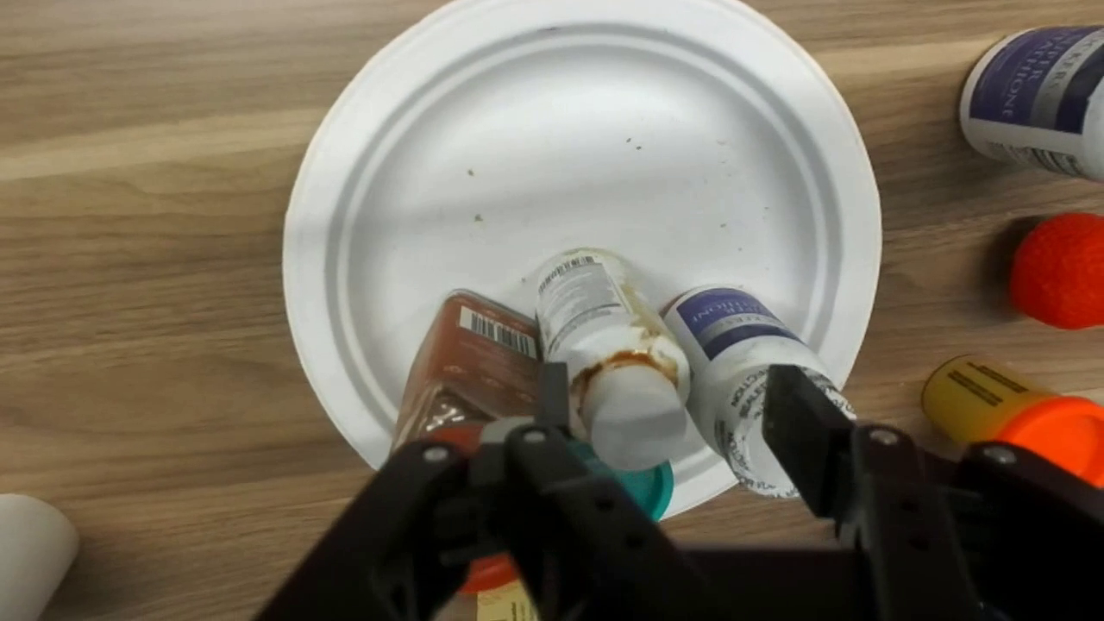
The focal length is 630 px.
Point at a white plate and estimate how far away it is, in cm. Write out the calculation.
Pixel: (554, 126)
Edges: (284, 258), (865, 152)
Size in pixels = √((865 − 284)² + (258 − 152)²) = 591 px
Real size ≈ 20.6 cm
Distance = focal length × real size / size in pixels = 630 × 20.6 / 591 = 22.0 cm
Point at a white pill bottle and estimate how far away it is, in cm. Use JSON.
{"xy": [604, 330], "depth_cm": 17.8}
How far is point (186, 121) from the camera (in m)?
0.216
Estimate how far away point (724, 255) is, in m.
0.252
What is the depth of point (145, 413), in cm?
25.7
